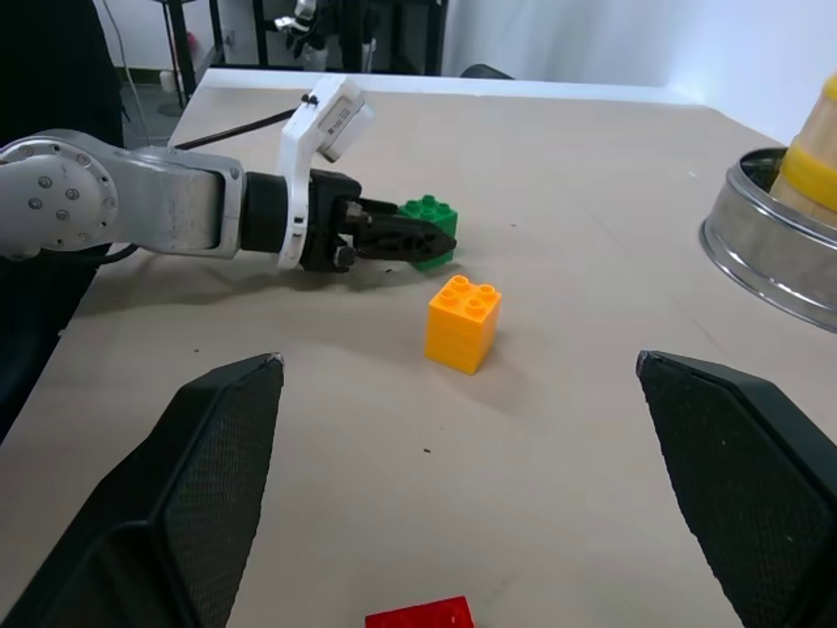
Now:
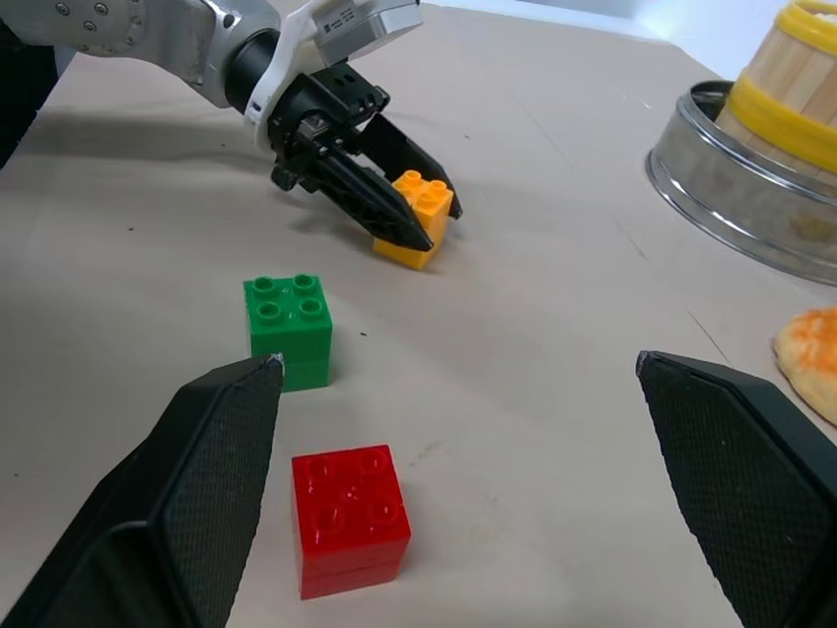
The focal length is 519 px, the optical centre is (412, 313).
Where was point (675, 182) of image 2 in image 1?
[734, 255]
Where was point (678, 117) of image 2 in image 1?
[729, 189]
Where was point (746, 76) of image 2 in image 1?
[798, 145]
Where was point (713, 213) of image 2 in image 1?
[780, 286]
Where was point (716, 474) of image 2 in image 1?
on the gripper
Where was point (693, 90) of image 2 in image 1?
[743, 160]
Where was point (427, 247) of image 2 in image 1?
moved
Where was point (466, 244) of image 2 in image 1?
[521, 340]
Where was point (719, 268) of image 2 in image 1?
[797, 346]
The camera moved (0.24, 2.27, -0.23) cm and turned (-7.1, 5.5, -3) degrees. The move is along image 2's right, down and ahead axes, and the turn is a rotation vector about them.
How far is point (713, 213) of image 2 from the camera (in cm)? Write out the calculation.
Same point in image 1: (780, 286)
Lens distortion: small
Corrected for the turn = (780, 286) rotated by (7.1, -5.5, 3) degrees = (716, 242)
Parallax in y = 242 - 213 = 29 px
Pixels from centre = 242 - 313 = -71 px
Depth = (focal length * move down - pixels from centre * move ahead) / parallax = (519 * 2.27 - (-71) * (-0.23)) / 29 = (1178.13 - 16.33) / 29 = 1161.8 / 29 = 40.1 cm
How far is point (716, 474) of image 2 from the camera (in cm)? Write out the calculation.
Same point in image 1: it moves with the camera, so can't triangulate
Estimated depth ≈ 7.7 cm
